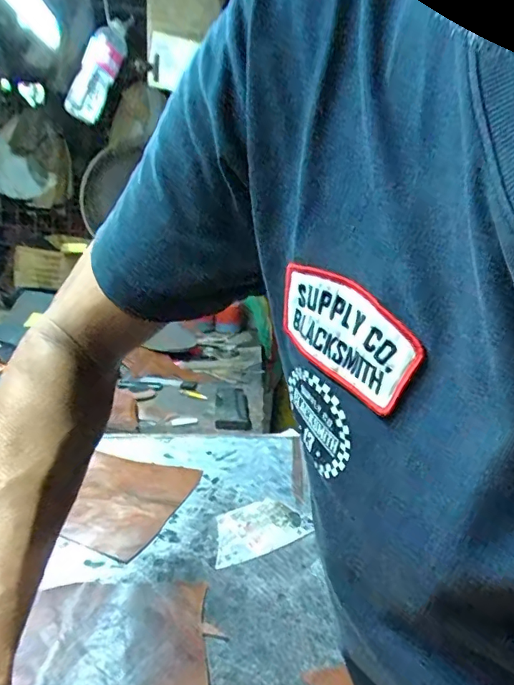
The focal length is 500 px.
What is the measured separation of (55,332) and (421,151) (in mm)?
248

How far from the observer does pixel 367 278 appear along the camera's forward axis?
213 millimetres

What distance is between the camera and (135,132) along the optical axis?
4.673 feet

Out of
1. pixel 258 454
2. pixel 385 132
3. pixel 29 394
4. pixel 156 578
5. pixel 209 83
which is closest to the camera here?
pixel 385 132

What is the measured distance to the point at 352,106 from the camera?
212 millimetres

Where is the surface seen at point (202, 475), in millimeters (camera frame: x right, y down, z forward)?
(-67, 163, 611)

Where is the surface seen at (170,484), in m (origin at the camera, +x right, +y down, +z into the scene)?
(-0.104, 0.170, 0.599)

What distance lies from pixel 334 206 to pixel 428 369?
0.08 metres

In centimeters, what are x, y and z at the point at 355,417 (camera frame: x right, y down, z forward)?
(4.5, 3.4, 22.8)

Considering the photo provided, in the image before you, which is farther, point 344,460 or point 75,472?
point 75,472

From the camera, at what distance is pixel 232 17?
9.52 inches

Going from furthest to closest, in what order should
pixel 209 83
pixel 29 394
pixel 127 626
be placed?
pixel 127 626 → pixel 29 394 → pixel 209 83

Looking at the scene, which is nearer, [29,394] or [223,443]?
[29,394]

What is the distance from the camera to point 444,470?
19.0cm

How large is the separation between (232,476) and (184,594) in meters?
0.18

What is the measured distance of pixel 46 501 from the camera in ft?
0.95

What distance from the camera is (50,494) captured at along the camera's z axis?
0.968ft

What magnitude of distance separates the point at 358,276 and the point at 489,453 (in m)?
0.09

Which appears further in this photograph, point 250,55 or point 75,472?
point 75,472

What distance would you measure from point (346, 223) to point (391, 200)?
0.02 meters

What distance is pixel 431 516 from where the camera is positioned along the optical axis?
0.644 feet

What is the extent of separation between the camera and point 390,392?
211 millimetres

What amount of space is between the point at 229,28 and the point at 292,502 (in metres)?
0.46
